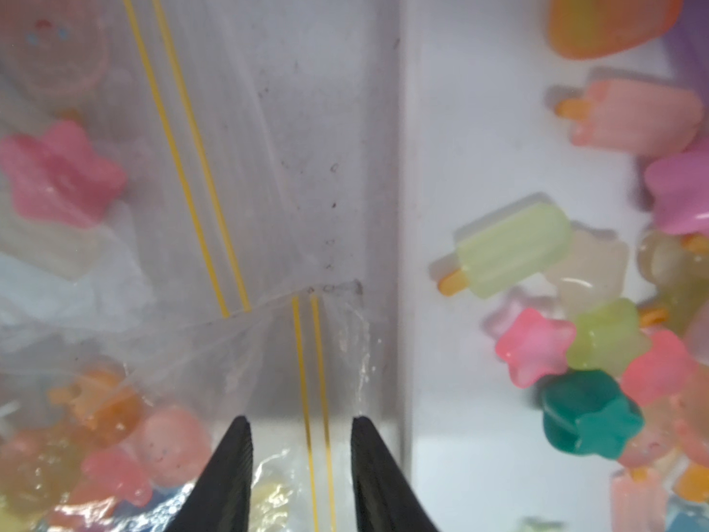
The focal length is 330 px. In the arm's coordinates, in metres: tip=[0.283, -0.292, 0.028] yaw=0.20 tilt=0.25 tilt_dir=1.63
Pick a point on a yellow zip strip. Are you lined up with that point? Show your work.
Yellow zip strip: pixel (157, 97)
Going straight down, the gripper lands at: (306, 415)
Gap right in the image ≈ -0.034 m
Gap up in the image ≈ 0.087 m
Image right, in the arm's axes = (cos(yaw), sin(yaw)) = (cos(0.20), sin(0.20)) = (0.980, 0.199)
Image up, in the arm's axes = (-sin(yaw), cos(yaw)) = (-0.199, 0.980)
Move = gap right · image right + gap up · image up = -0.034 · (0.980, 0.199) + 0.087 · (-0.199, 0.980) = (-0.051, 0.078) m
New position = tip + move = (0.283, -0.292) + (-0.051, 0.078) = (0.232, -0.214) m
Distance to move = √((-0.051)² + 0.078²) = 0.093 m
Lined up (within 0.02 m)? 0.093 ≥ 0.02, so no
